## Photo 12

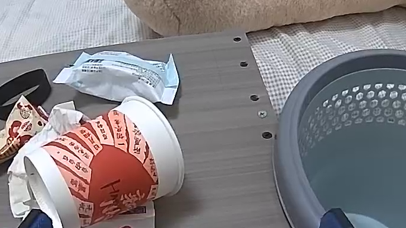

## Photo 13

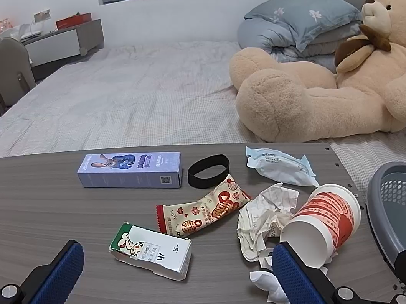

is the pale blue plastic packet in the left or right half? Right
